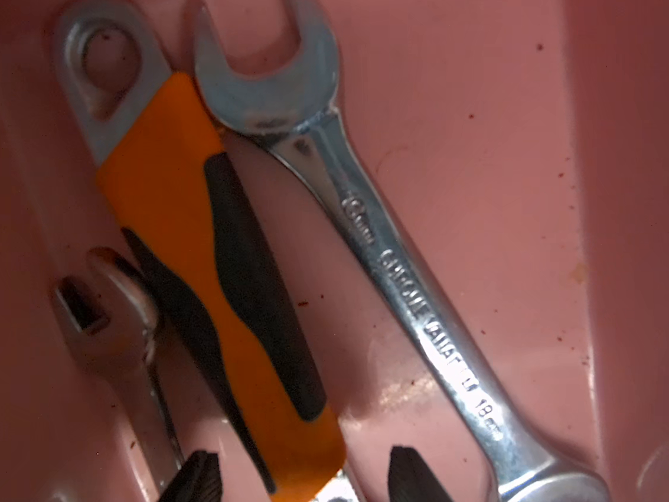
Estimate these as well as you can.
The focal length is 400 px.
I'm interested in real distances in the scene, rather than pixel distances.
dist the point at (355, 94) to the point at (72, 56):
6.3 cm.
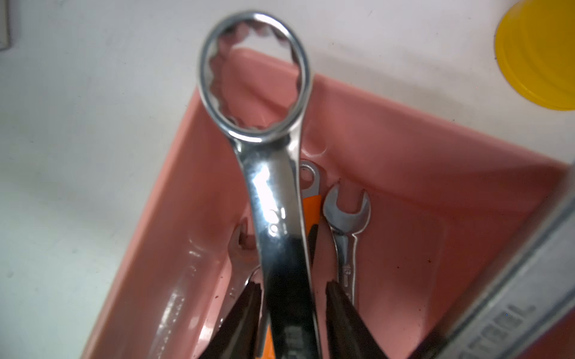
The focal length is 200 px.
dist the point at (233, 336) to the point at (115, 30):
22.9 cm.
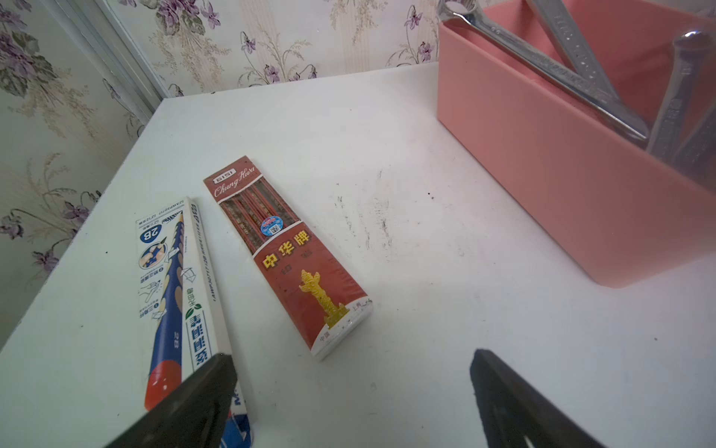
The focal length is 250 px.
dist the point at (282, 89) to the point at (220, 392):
37.1 cm.
